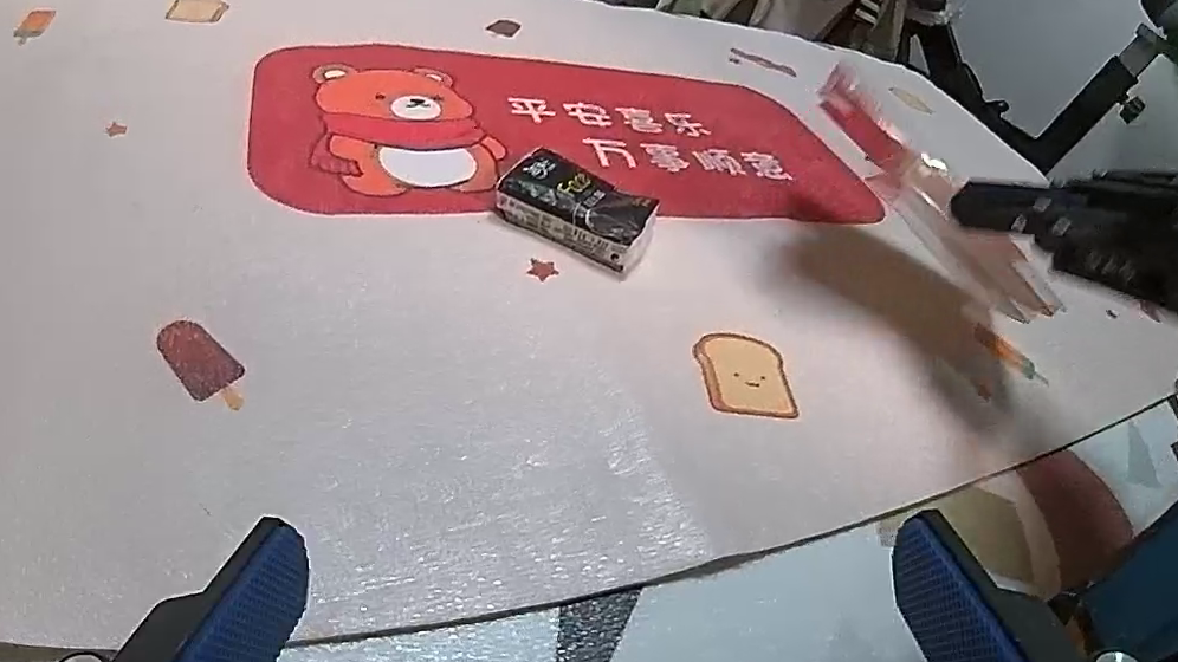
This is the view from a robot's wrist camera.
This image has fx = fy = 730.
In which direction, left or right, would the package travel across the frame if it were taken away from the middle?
right
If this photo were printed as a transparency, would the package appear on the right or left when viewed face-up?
right
